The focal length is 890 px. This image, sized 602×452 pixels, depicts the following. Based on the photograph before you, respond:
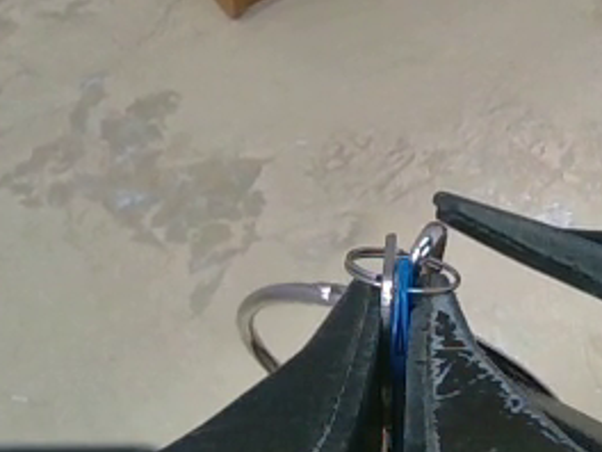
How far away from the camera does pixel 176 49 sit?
0.673 metres

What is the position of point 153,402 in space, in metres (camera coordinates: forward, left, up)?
(0.551, 0.084, -0.102)

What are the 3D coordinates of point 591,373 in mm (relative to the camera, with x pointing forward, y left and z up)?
(536, -179, -91)

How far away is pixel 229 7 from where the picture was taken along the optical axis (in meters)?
0.675

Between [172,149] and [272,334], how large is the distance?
0.154 m

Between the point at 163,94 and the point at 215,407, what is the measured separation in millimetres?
232

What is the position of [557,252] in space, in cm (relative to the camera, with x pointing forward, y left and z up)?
(14.7, -4.3, -0.5)

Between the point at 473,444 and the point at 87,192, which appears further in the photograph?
the point at 87,192

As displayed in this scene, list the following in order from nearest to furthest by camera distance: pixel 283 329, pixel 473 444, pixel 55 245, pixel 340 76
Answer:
pixel 473 444 → pixel 283 329 → pixel 55 245 → pixel 340 76

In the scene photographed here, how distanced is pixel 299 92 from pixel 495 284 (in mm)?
201

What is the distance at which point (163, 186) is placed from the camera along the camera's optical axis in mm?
619

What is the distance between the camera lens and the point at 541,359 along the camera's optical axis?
0.543m

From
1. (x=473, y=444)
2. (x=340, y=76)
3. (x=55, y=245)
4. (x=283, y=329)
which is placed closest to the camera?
(x=473, y=444)

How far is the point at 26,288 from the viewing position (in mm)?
590

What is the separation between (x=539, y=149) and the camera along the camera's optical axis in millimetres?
613

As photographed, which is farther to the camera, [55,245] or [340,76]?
[340,76]

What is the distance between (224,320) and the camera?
0.572 meters

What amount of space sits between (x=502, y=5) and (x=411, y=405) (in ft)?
2.076

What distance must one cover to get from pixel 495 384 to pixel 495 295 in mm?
483

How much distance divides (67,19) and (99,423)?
310 mm

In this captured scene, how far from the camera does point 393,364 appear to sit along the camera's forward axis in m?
0.111

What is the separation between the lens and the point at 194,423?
54.3cm

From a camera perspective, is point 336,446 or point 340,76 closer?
point 336,446
